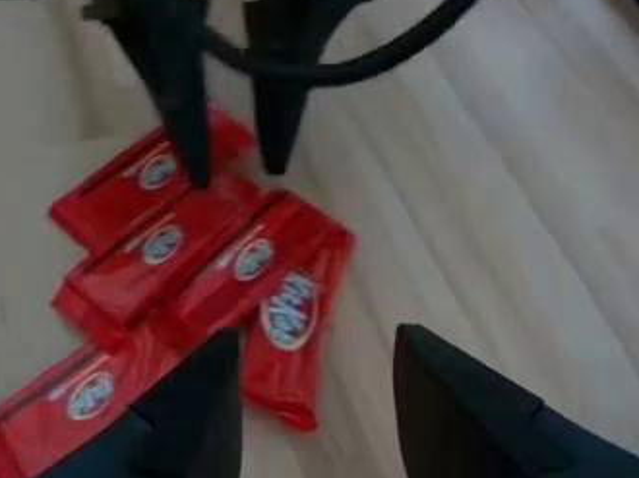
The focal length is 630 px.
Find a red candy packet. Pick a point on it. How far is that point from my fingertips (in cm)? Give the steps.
Where the fingertips would meet: pixel (303, 352), depth ≈ 10.9 cm
Red candy packet: pixel (283, 355), depth ≈ 23.4 cm
Ahead = object depth - fingertip depth = 23.4 - 10.9 = 12.5 cm
Right of the fingertips ≈ 0.5 cm
Down from the fingertips ≈ 2.2 cm
Total distance = √(ahead² + right² + down²) = √(12.5² + 0.5² + 2.2²) = 12.7 cm
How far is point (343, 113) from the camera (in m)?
0.31
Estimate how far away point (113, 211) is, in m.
0.26
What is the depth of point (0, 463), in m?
0.22
